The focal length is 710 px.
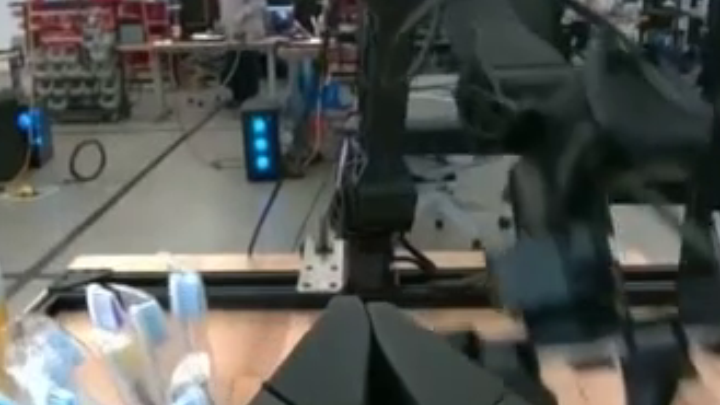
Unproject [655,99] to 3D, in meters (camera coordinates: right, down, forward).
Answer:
(0.142, -0.050, 0.357)

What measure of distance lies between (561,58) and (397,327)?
378mm

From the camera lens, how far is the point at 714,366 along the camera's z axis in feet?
2.161

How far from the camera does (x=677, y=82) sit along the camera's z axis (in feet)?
1.202

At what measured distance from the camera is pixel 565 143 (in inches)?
15.59

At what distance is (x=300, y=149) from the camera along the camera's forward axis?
4219mm

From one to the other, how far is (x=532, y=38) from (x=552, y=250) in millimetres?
148

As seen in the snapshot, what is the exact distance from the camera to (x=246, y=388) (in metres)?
0.629

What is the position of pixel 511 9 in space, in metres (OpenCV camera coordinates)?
(0.098, -0.127, 0.477)

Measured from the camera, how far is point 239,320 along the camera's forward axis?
754 millimetres

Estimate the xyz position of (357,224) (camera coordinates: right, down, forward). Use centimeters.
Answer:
(-0.4, 2.3, 76.4)

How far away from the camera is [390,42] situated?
0.660m

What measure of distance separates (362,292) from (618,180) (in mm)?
435

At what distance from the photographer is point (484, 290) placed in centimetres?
78.2

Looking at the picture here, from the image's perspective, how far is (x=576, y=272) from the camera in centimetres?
37.2
